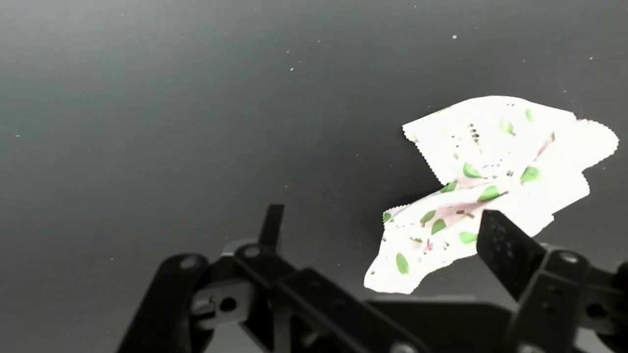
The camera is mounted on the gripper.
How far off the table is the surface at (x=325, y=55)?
It's 0.0 cm up.
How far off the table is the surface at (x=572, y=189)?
Its height is 3.6 cm.
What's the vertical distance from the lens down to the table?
The camera is at 28.7 cm.
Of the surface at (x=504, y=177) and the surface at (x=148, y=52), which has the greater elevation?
The surface at (x=504, y=177) is higher.
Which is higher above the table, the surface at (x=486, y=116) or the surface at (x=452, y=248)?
It's the surface at (x=452, y=248).
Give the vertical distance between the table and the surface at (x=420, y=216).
Its height is 2.7 cm.
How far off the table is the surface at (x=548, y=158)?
Its height is 3.8 cm.
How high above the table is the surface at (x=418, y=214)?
Its height is 2.5 cm.
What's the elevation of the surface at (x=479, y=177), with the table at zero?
Its height is 3.1 cm.
